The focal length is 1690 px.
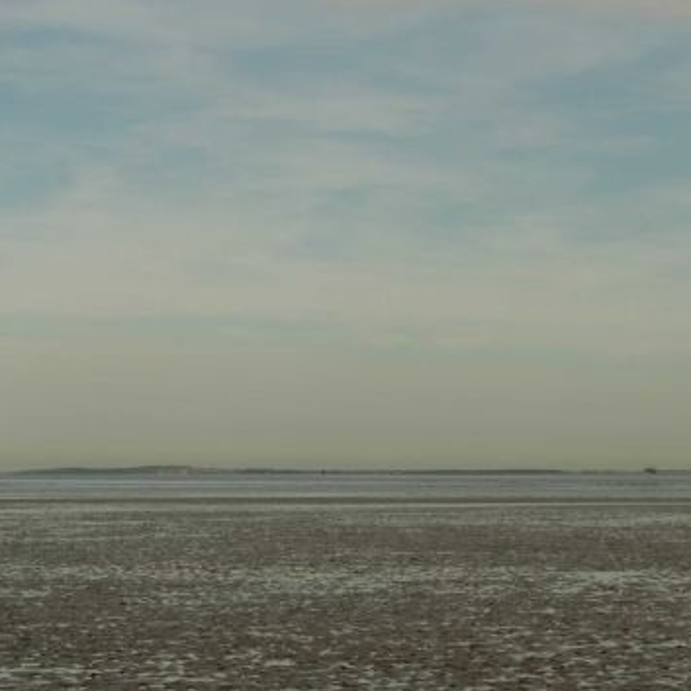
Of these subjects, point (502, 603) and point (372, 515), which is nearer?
point (502, 603)

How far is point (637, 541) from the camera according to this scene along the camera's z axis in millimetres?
51798

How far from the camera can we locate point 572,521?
68935 mm

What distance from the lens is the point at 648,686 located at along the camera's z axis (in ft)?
62.0

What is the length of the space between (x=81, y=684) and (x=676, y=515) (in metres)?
59.4

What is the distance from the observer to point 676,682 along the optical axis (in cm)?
1918

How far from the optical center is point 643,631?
81.7 feet

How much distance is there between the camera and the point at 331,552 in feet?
151

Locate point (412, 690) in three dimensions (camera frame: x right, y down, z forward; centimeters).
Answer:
(74, 383, 1878)

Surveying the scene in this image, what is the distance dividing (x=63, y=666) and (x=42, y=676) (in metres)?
0.96

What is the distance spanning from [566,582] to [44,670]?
637 inches

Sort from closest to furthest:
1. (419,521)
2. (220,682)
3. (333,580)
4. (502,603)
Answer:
(220,682), (502,603), (333,580), (419,521)

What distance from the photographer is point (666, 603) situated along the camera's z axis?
29.6 m

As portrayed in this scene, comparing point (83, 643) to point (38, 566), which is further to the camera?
point (38, 566)

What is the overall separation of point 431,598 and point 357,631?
6.18 metres

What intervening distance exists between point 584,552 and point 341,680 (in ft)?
87.1

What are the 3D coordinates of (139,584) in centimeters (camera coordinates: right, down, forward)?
(-422, 492, 3502)

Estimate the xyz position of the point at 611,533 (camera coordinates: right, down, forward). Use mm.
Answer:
(9092, 6428, 57489)

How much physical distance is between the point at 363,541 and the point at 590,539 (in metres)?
7.22

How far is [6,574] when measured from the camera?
3825 cm

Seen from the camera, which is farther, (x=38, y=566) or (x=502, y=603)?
(x=38, y=566)

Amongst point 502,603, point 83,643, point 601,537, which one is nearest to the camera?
point 83,643

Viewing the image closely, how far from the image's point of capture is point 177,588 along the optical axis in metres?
33.9
